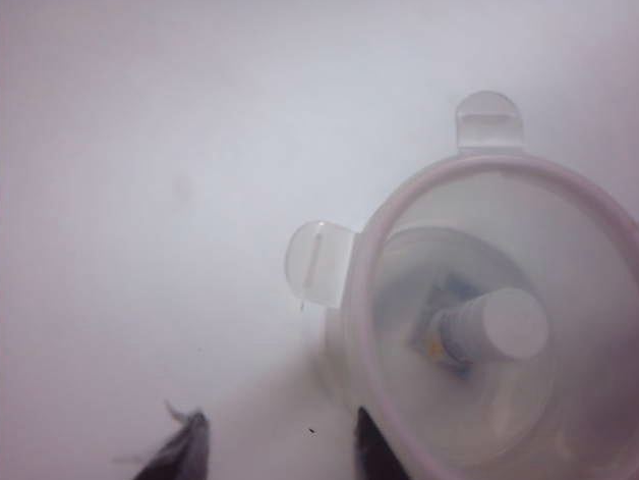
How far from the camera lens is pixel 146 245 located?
249 mm

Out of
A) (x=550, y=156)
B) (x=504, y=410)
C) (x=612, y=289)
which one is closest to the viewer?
(x=612, y=289)

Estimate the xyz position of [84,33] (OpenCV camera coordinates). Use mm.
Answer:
(-139, -122, 278)

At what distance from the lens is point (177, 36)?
290 mm

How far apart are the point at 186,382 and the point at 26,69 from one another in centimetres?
19.7

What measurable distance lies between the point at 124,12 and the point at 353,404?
0.880ft

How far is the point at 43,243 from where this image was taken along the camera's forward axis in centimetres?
23.9

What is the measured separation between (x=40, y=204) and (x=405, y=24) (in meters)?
0.26

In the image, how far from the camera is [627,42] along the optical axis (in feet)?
1.22

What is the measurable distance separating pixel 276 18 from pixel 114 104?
119 mm

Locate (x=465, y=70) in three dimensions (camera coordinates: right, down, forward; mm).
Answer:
(104, -120, 328)

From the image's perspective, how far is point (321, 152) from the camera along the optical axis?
286 millimetres

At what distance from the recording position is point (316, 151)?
0.29 metres

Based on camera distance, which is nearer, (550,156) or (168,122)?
(168,122)

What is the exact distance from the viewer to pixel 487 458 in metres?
0.25

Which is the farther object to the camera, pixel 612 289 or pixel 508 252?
pixel 508 252

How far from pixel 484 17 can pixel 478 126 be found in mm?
95

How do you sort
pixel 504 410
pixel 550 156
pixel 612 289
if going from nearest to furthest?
pixel 612 289 < pixel 504 410 < pixel 550 156

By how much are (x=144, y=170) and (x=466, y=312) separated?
18.8cm

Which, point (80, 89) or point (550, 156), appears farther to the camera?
point (550, 156)

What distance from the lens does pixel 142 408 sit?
0.23 metres

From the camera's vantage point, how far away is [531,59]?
1.129ft

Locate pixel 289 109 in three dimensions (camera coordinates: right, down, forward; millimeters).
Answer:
(-19, -82, 291)
